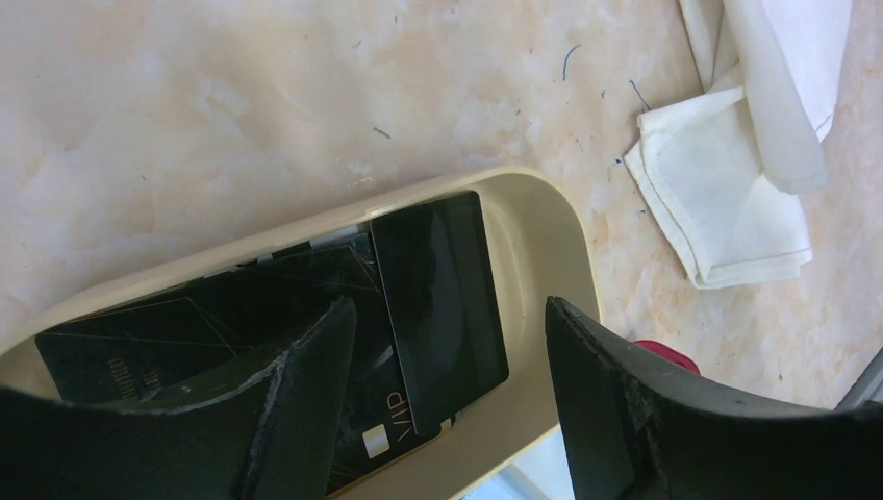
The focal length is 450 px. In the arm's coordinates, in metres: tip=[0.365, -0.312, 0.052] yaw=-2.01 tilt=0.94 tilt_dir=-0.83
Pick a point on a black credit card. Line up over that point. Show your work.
Black credit card: at (430, 240)
Spot straight below the gripper: (420, 299)
Error right in the picture ≈ 0.004 m
Error up in the picture ≈ 0.023 m
Picture right, in the arm's axes = (cos(yaw), sin(yaw)) = (cos(-2.01), sin(-2.01)) = (-0.425, -0.905)
Picture up, in the arm's axes = (-sin(yaw), cos(yaw)) = (0.905, -0.425)
Move = error right × picture right + error up × picture up = 0.004 × (-0.425, -0.905) + 0.023 × (0.905, -0.425) = (0.019, -0.013) m
New position = tip + move = (0.365, -0.312) + (0.019, -0.013) = (0.384, -0.325) m
Length of the move = √(0.019² + (-0.013)²) = 0.023 m
Lined up already (within 0.02 m)? 0.023 ≥ 0.02, so no
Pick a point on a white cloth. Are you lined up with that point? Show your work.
White cloth: at (725, 156)
Spot straight below the gripper: (420, 299)
Error right in the picture ≈ 0.201 m
Error up in the picture ≈ 0.073 m
Picture right, in the arm's axes = (cos(yaw), sin(yaw)) = (cos(-2.01), sin(-2.01)) = (-0.425, -0.905)
Picture up, in the arm's axes = (-sin(yaw), cos(yaw)) = (0.905, -0.425)
Move = error right × picture right + error up × picture up = 0.201 × (-0.425, -0.905) + 0.073 × (0.905, -0.425) = (-0.019, -0.213) m
New position = tip + move = (0.365, -0.312) + (-0.019, -0.213) = (0.346, -0.525) m
Length of the move = √((-0.019)² + (-0.213)²) = 0.214 m
Lined up (within 0.02 m)? 0.214 ≥ 0.02, so no
